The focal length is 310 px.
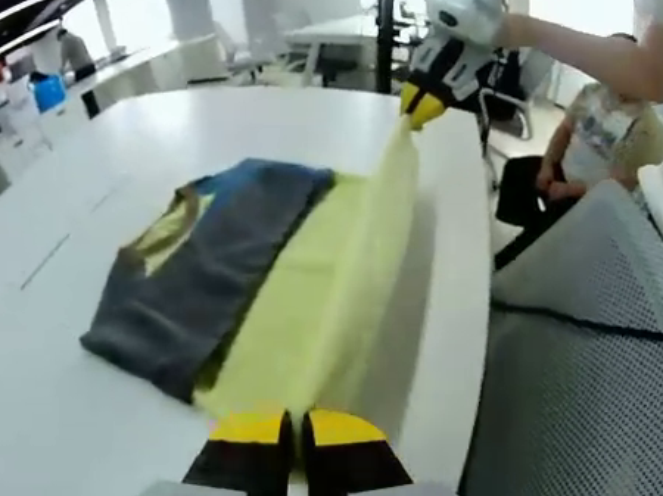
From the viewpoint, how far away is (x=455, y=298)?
28.0 centimetres

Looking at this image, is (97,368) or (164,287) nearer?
(97,368)

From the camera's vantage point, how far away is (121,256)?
31.8 cm

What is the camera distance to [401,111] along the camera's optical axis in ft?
1.105

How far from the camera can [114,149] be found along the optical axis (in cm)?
56.5

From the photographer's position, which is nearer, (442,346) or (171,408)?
(171,408)

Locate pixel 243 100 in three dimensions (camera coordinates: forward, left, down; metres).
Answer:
(0.684, 0.202, -0.365)

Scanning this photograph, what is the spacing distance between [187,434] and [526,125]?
1991 mm

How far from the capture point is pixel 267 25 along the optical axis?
381.3 cm

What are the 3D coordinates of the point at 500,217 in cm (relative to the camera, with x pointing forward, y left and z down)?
(128.8, -77.9, -15.6)

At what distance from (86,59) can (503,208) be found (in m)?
4.908

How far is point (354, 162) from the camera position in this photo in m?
0.446

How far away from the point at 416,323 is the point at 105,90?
3633 mm

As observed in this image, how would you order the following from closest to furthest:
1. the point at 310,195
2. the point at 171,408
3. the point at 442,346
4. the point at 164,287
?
the point at 171,408
the point at 442,346
the point at 164,287
the point at 310,195

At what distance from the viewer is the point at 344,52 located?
7.587ft

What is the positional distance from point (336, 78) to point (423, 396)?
2.712 meters

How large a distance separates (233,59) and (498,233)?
322.3 cm

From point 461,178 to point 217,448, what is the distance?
445 mm

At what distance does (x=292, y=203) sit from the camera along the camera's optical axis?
37.0 centimetres

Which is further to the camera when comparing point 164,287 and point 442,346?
point 164,287

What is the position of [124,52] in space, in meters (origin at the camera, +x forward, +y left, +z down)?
(3.152, 2.854, -3.000)

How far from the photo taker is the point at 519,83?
1.355 meters

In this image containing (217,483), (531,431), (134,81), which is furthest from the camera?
(134,81)
